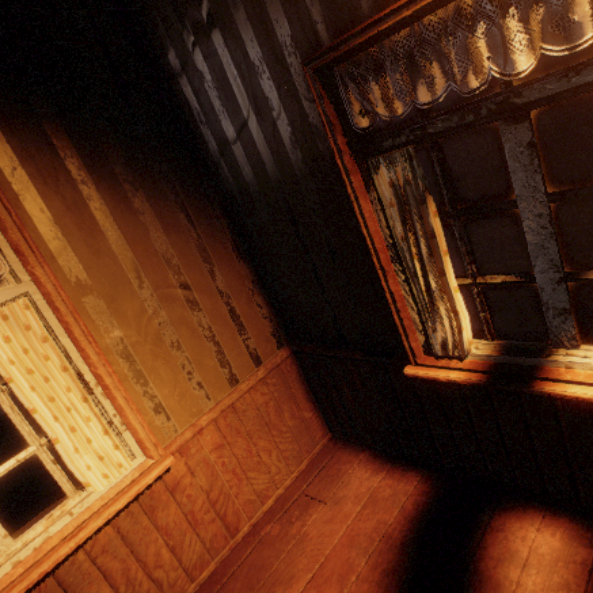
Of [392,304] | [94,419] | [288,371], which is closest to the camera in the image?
[392,304]

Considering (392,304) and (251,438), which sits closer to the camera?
(392,304)

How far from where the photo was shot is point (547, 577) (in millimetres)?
1936

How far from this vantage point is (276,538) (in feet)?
9.25

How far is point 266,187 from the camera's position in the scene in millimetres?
2579

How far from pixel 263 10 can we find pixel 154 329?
1775 millimetres

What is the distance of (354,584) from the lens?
2317mm

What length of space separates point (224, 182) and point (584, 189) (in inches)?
81.0

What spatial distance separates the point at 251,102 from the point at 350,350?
158 cm

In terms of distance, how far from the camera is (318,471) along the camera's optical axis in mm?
3197

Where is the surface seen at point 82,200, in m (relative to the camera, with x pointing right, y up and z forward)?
(-1.13, 0.51, 2.39)

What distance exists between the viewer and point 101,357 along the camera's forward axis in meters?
2.36

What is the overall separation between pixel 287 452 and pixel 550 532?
5.62ft

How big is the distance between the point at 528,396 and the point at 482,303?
495mm

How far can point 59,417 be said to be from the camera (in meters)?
2.28

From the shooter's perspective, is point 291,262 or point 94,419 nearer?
point 94,419

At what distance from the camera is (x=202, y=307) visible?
9.27ft

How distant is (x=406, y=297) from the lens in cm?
218

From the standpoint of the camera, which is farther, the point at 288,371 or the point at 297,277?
the point at 288,371

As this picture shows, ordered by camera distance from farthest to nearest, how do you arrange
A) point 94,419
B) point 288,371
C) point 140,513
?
point 288,371 → point 140,513 → point 94,419

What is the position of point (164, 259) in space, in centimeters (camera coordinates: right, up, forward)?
(-78, 22, 267)

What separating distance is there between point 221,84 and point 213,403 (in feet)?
6.29

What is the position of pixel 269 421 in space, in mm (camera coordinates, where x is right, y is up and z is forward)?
(-180, -871, 3096)
